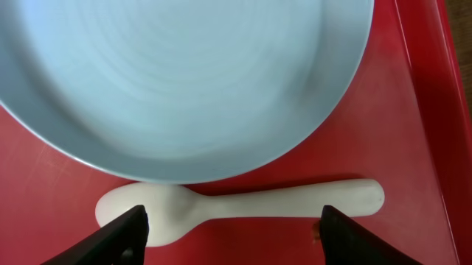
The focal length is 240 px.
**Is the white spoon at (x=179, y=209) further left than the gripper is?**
yes

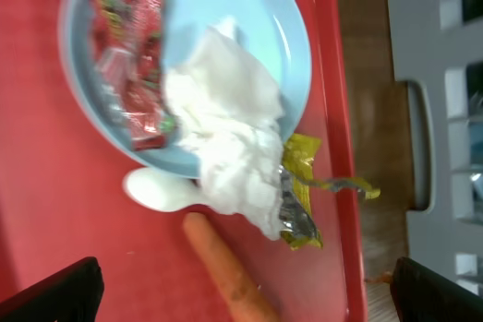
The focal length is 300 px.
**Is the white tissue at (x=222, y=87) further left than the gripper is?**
yes

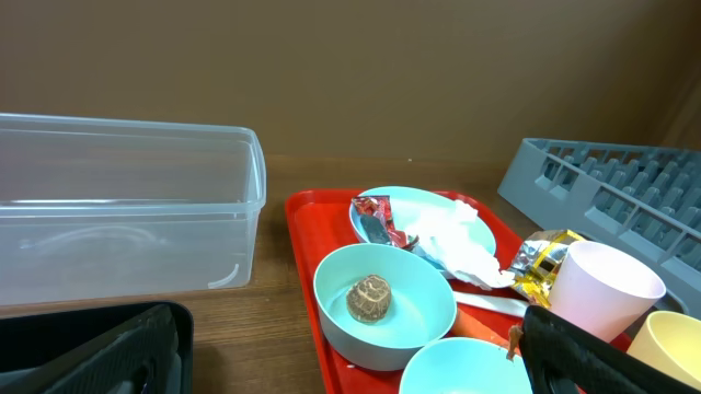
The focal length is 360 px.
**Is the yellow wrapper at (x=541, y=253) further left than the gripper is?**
no

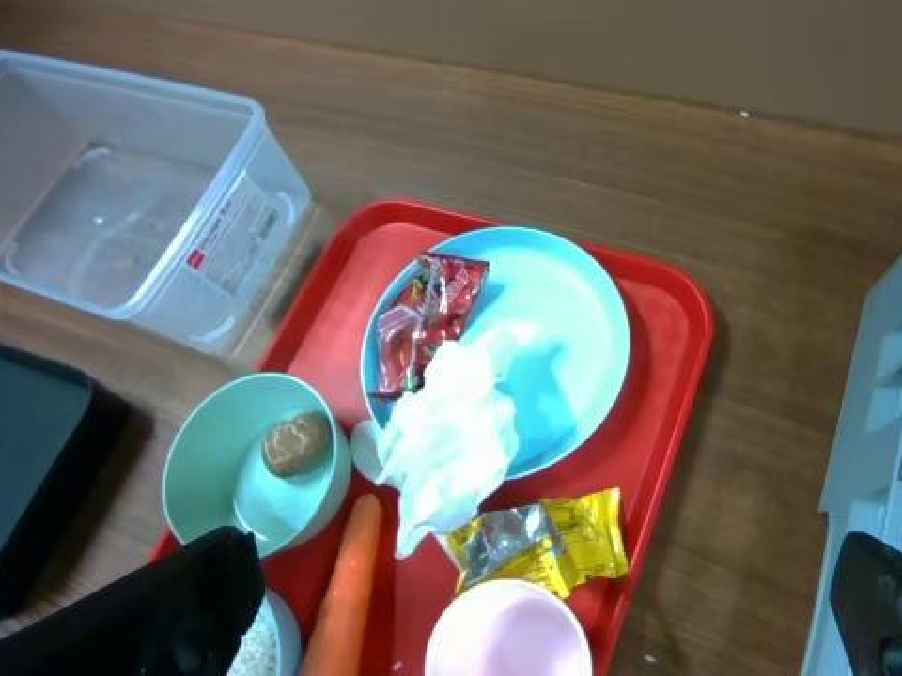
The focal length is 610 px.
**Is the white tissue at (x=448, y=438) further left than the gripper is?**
yes

